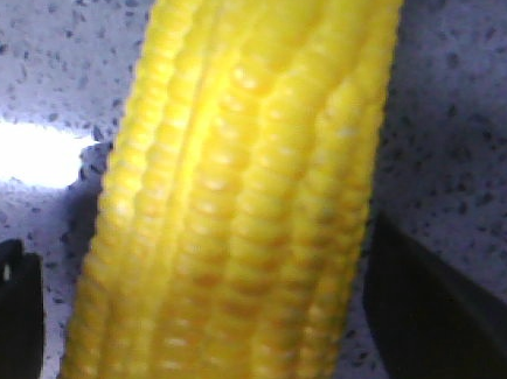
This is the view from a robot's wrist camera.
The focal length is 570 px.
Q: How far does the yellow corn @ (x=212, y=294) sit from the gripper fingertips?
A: about 2.4 cm
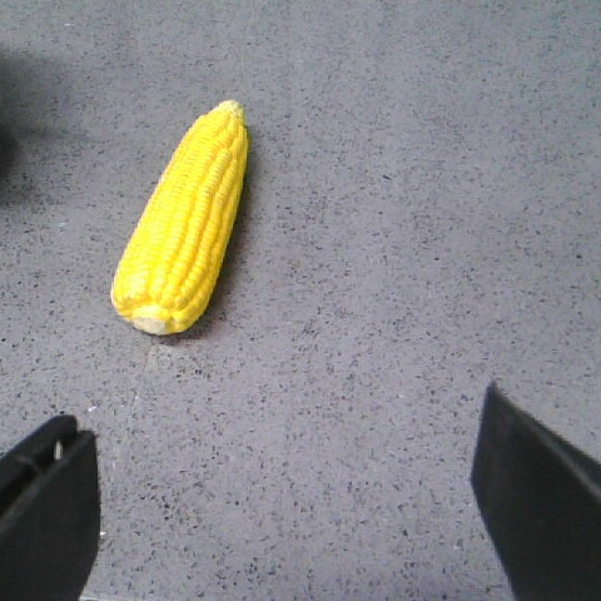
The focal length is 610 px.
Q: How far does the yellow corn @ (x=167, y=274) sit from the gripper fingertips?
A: about 20.3 cm
